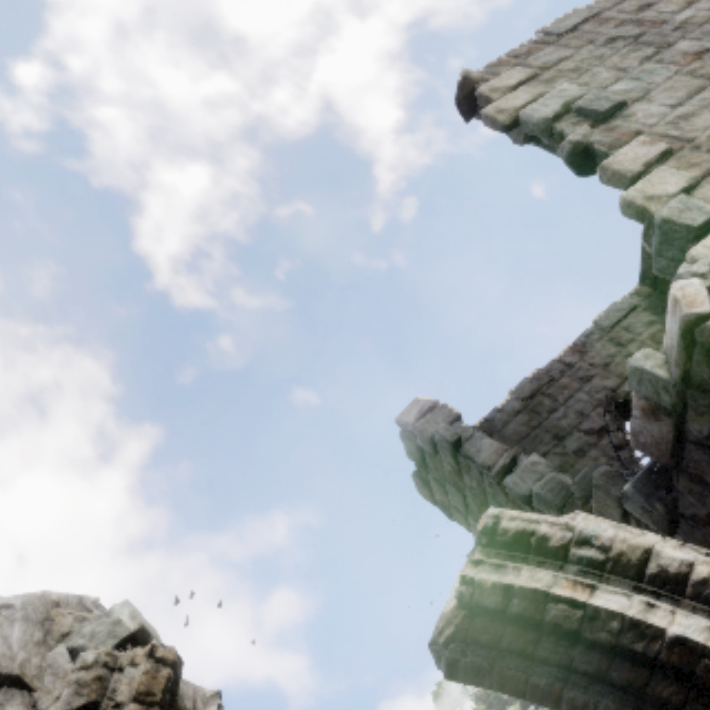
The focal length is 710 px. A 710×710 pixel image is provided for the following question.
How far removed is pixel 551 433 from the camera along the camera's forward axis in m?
11.1

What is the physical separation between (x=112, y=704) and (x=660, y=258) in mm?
4734

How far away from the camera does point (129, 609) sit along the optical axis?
410cm

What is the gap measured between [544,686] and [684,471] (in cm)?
278

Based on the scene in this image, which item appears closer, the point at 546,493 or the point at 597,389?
the point at 546,493

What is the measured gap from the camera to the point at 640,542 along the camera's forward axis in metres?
3.44

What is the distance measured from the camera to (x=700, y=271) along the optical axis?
488 cm

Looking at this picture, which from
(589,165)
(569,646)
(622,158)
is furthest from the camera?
(589,165)

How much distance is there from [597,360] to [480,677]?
8.99 metres

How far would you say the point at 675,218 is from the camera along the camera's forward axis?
5.20 metres

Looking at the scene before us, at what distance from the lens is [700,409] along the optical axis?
5.09 meters

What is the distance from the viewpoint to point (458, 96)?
25.5ft

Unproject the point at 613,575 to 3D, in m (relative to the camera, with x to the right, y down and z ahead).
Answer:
(1.23, 1.04, 3.48)

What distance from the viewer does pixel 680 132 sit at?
243 inches

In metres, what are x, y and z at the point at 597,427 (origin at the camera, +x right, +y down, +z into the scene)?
(3.70, 1.05, 10.96)

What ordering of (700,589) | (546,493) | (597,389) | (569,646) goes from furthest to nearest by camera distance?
1. (597,389)
2. (546,493)
3. (569,646)
4. (700,589)

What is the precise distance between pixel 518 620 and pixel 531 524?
1.53ft

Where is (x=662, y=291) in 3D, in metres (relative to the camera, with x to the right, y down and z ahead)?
(5.45, -1.17, 12.59)

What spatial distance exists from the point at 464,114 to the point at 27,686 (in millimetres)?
6754

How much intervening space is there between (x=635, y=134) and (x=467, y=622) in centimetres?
468

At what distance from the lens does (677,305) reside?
186 inches

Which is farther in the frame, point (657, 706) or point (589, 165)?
point (589, 165)
